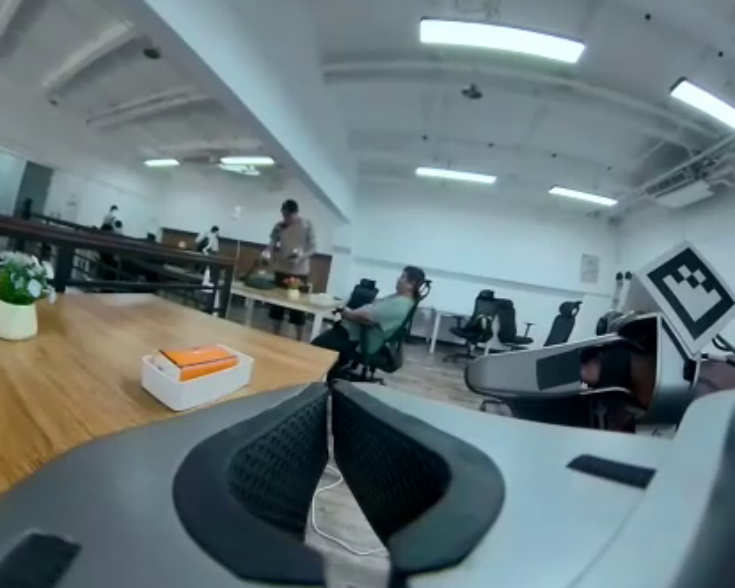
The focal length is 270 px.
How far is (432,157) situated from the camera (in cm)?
452.5

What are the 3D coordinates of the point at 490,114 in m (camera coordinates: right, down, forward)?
(1.808, -2.388, 3.139)

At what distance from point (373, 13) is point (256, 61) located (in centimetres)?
139.8

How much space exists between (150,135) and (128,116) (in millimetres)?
905

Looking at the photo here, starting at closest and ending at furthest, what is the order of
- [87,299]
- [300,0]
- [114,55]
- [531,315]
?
[87,299] → [300,0] → [114,55] → [531,315]

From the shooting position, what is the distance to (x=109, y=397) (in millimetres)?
340

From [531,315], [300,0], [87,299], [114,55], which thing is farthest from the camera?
[531,315]

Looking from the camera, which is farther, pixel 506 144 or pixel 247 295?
pixel 506 144

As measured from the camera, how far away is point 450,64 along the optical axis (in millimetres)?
2336

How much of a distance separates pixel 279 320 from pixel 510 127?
13.962 ft

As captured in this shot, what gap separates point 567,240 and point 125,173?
33.489ft

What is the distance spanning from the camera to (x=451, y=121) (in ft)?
11.37

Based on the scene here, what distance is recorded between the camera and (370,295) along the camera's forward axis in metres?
4.91

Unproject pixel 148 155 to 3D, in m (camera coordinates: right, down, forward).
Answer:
(-5.171, -3.172, 4.535)

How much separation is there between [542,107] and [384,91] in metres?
2.12

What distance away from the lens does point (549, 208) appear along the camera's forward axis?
507.4cm

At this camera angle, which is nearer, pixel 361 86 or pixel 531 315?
pixel 361 86

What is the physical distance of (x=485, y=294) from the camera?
170.10 inches

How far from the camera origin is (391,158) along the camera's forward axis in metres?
4.64

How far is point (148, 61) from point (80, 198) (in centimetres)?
372.9

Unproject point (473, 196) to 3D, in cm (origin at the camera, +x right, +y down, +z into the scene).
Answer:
(221.2, -192.7, 521.1)

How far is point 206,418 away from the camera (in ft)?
0.25

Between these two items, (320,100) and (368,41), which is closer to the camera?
(368,41)
